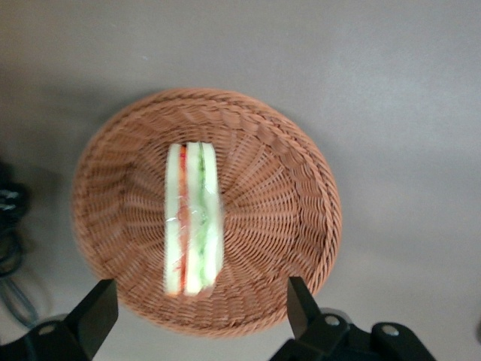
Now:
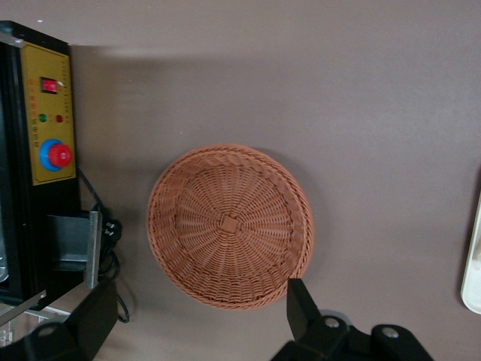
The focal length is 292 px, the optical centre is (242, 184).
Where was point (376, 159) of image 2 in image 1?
[438, 153]
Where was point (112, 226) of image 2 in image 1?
[13, 195]
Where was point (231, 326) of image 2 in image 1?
[189, 342]
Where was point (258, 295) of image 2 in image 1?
[238, 319]
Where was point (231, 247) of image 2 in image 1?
hidden
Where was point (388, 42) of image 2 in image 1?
out of view
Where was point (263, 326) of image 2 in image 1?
[232, 346]
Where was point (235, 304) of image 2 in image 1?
[203, 330]
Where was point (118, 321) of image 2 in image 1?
[21, 325]
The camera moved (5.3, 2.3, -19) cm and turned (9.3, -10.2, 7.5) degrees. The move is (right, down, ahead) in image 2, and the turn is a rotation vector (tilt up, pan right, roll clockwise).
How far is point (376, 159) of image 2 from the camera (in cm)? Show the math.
Match in image 1: (438, 153)
Lens distortion: small
With the camera's turn undone = (438, 153) rotated by (-9.3, 10.2, -7.5) degrees = (518, 167)
Shift in x = 518 - 376 = 142 px
Pixels from centre = 518 - 242 = 276 px
Depth = (focal length × move right - pixels from centre × move ahead) / shift = (292 × 5.3 - 276 × (-19)) / 142 = (1547.6 - (-5244)) / 142 = 6791.6 / 142 = 47.8 cm
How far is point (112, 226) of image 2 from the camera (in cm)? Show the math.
Match in image 1: (13, 195)
Lens distortion: small
With the camera's turn undone = (13, 195) rotated by (-9.3, 10.2, -7.5) degrees = (89, 264)
Shift in y = 264 - 226 = 38 px
Pixels from centre = 264 - 184 = 80 px
Depth = (focal length × move down - pixels from centre × move ahead) / shift = (292 × 2.3 - 80 × (-19)) / 38 = (671.6 - (-1520)) / 38 = 2191.6 / 38 = 57.7 cm
